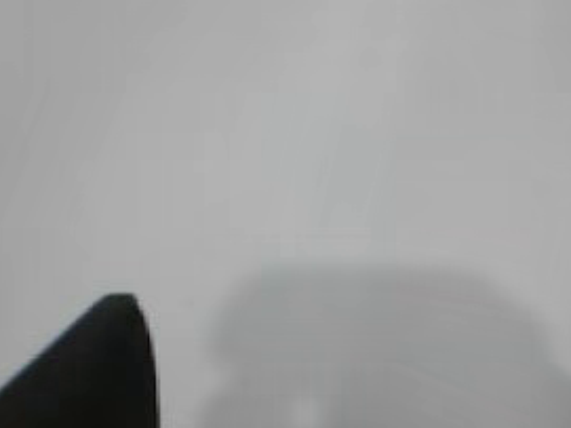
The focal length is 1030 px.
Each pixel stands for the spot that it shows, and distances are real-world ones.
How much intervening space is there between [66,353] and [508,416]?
18.5 centimetres

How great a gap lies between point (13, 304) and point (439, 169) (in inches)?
4.81

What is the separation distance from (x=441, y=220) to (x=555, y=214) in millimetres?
32

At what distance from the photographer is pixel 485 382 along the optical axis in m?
0.271

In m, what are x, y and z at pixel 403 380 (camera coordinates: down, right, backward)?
(0.044, 0.031, -0.273)

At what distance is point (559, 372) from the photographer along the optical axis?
0.270 metres

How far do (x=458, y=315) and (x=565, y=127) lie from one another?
67 mm

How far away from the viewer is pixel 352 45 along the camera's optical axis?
315 mm

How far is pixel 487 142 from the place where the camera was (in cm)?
29.8

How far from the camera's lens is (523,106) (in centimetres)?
30.2

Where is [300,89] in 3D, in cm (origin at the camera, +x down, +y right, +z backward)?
(-3.7, 0.4, -31.0)

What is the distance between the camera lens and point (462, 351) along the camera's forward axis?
275 millimetres

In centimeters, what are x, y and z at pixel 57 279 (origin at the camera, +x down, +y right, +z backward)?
(1.7, -6.1, -29.2)

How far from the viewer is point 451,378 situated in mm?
272

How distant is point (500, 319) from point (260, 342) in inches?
2.55

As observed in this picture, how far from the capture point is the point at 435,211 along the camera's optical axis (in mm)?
291

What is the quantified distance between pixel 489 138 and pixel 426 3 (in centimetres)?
5.1

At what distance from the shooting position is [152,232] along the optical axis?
295 mm
